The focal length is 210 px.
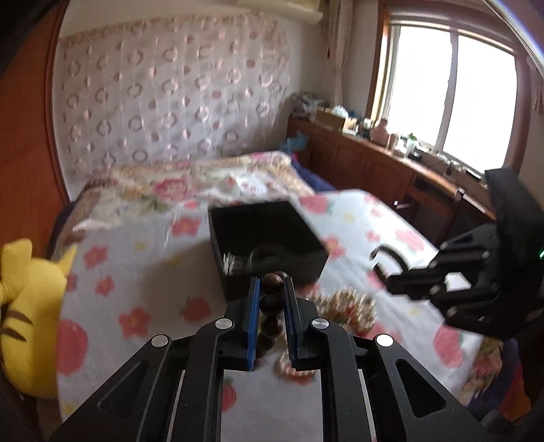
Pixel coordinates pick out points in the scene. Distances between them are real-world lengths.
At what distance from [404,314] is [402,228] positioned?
0.244 metres

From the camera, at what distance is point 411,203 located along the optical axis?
118.5 cm

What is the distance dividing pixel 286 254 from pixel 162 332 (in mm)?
198

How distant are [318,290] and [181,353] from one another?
0.733 ft

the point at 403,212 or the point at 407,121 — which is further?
the point at 407,121

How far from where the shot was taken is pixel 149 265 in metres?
0.259

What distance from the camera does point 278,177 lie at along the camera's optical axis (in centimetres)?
118.8

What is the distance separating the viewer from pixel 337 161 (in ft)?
5.552

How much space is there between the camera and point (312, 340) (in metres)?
0.072

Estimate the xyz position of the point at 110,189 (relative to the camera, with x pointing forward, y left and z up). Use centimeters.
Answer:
(85.3, 85.9, 22.4)

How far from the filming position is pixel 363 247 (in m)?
0.345

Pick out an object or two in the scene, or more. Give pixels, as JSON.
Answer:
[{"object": "yellow plush toy", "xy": [31, 306]}]

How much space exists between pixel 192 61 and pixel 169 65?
0.215 metres

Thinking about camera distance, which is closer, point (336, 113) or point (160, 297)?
point (160, 297)

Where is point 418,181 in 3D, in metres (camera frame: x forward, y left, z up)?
(1.123, -0.984, 0.334)

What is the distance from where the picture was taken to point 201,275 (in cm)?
26.1

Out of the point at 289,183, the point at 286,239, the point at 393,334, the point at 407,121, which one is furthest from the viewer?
the point at 407,121

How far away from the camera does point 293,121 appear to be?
6.666ft
